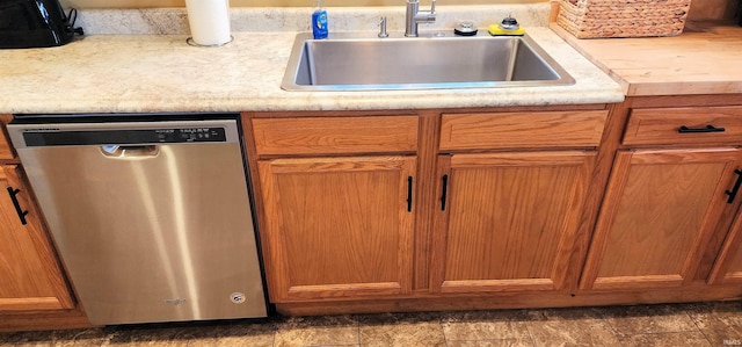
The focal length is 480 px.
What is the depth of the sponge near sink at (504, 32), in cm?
168.4
